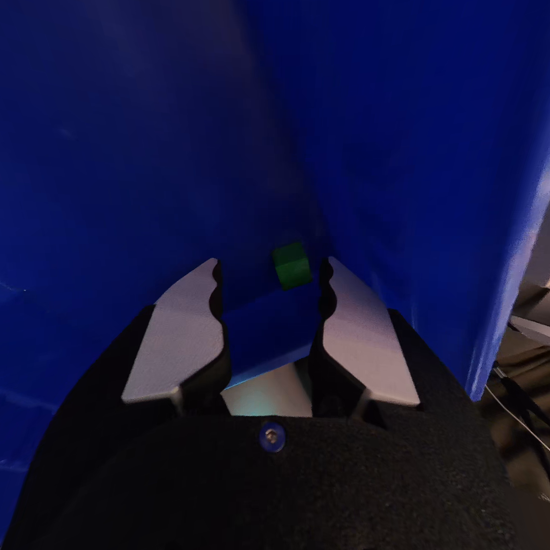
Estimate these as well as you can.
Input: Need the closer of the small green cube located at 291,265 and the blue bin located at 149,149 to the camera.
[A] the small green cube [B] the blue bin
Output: B
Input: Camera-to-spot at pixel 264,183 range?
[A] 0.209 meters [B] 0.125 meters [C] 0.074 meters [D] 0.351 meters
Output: B
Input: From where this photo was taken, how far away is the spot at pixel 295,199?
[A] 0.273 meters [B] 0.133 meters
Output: B
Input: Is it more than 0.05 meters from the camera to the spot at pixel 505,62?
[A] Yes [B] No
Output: B
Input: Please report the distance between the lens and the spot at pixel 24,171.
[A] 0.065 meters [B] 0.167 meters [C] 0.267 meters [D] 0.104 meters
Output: D
